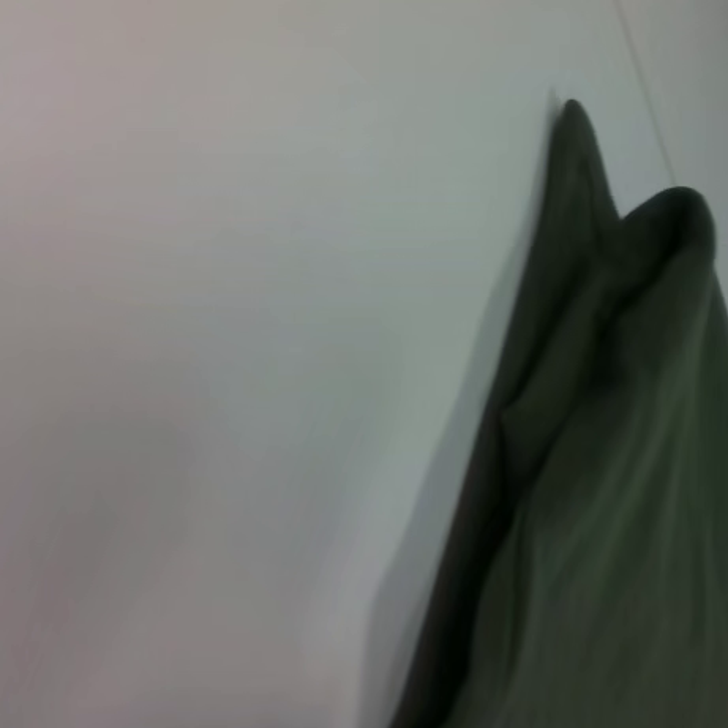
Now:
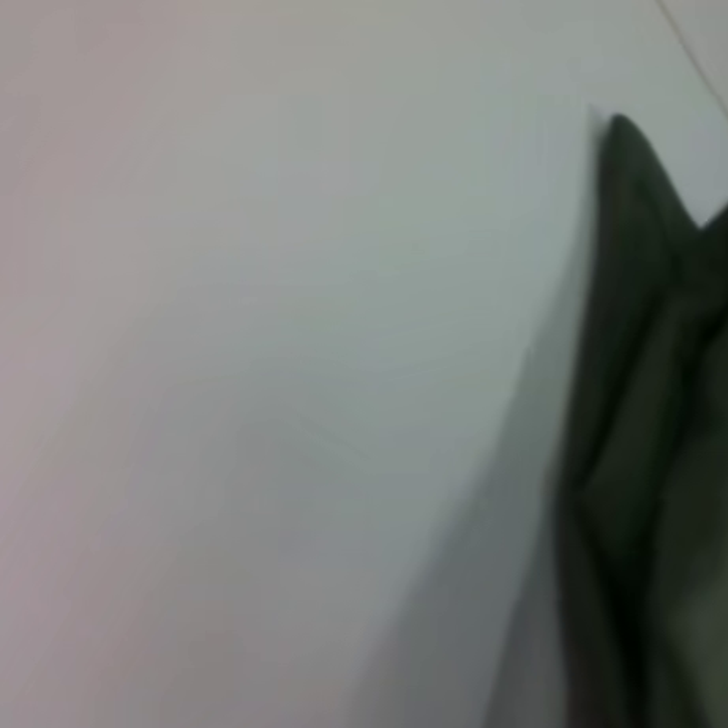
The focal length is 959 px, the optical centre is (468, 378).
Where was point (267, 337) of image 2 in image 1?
[313, 151]
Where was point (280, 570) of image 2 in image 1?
[301, 332]
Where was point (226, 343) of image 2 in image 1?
[286, 144]
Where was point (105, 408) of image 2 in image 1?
[203, 158]
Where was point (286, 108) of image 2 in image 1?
out of view
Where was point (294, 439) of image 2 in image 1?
[321, 238]
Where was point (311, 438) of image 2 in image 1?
[333, 242]
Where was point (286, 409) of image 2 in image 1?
[319, 213]
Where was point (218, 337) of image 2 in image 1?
[281, 137]
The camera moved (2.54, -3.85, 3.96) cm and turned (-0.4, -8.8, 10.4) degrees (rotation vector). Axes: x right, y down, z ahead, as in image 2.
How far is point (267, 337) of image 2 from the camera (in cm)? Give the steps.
Same point in image 1: (313, 151)
Lens distortion: small
Corrected for the turn = (313, 151) rotated by (0.4, 8.8, -10.4) degrees = (422, 166)
Parallax in y = 166 - 337 = -171 px
Pixels from centre = 166 - 378 = -212 px
Depth = (focal length * move down - pixels from centre * move ahead) / parallax = (959 * (-3.85) - (-212) * 3.96) / (-171) = (-3692.15 - (-839.52)) / (-171) = -2852.63 / (-171) = 16.7 cm
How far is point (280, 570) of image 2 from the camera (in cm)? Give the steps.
Same point in image 1: (301, 332)
Lens distortion: small
Corrected for the turn = (301, 332) rotated by (0.4, 8.8, -10.4) degrees = (443, 343)
Parallax in y = 343 - 570 = -227 px
Pixels from centre = 343 - 378 = -35 px
Depth = (focal length * move down - pixels from centre * move ahead) / parallax = (959 * (-3.85) - (-35) * 3.96) / (-227) = (-3692.15 - (-138.6)) / (-227) = -3553.55 / (-227) = 15.7 cm
